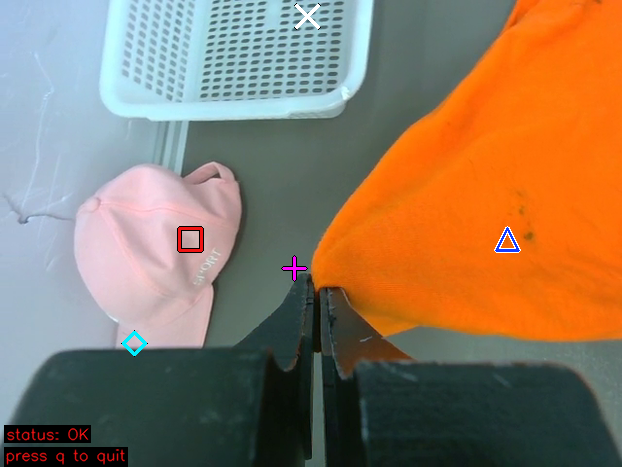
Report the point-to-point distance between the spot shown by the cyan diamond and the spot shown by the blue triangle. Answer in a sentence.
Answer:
The direct distance between the spot shown by the cyan diamond and the spot shown by the blue triangle works out to 0.41 m.
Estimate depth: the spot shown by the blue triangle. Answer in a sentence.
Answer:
The distance from the camera to the spot shown by the blue triangle is 0.31 m.
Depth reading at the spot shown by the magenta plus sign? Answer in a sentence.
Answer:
The spot shown by the magenta plus sign sits 0.41 m from the camera.
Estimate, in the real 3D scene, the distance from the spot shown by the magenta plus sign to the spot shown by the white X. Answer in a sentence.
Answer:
The vector from the spot shown by the magenta plus sign to the spot shown by the white X has a length of 0.29 m.
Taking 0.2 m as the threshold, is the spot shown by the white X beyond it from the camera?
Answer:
yes
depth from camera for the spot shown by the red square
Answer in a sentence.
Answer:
The spot shown by the red square lies at roughly 0.37 m from the camera.
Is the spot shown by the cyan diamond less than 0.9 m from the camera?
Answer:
yes
